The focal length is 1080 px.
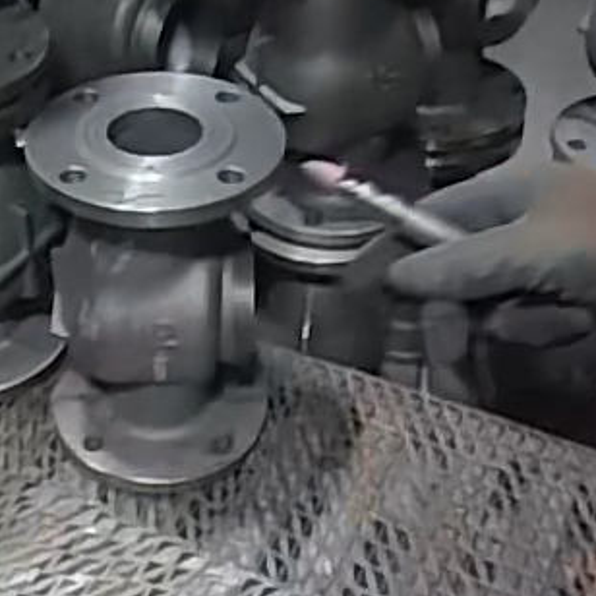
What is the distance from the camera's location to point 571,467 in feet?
2.936

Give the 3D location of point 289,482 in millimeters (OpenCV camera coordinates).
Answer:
(-8, 147, 870)

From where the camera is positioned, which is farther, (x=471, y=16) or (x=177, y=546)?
(x=471, y=16)

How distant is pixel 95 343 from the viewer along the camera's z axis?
78.0 centimetres

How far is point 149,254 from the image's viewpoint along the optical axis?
75.2cm

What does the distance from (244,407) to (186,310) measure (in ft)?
0.552

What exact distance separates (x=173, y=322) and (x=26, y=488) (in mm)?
202

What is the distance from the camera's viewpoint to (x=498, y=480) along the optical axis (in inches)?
34.77

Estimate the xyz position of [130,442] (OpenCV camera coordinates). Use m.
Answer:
(-0.136, 0.117, 0.866)

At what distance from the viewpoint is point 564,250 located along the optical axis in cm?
47.3

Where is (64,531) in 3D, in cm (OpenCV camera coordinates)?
(-17.9, 18.0, 81.9)

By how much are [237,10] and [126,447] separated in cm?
51.5

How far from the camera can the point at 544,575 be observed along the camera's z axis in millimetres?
817

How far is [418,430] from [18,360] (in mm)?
349

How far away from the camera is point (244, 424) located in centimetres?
89.9

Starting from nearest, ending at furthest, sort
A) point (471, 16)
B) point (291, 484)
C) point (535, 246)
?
point (535, 246)
point (291, 484)
point (471, 16)

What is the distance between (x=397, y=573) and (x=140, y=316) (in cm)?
26.4

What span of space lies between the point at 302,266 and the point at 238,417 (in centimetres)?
14.3

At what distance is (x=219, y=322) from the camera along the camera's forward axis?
807mm

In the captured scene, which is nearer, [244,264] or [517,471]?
[244,264]

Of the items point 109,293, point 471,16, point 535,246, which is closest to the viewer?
point 535,246

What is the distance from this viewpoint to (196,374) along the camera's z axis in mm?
808
